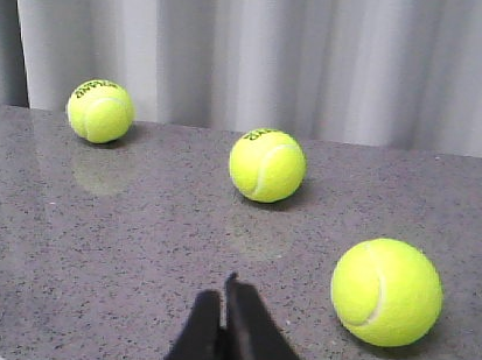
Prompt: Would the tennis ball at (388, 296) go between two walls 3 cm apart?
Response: no

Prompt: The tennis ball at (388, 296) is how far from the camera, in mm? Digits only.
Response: 343

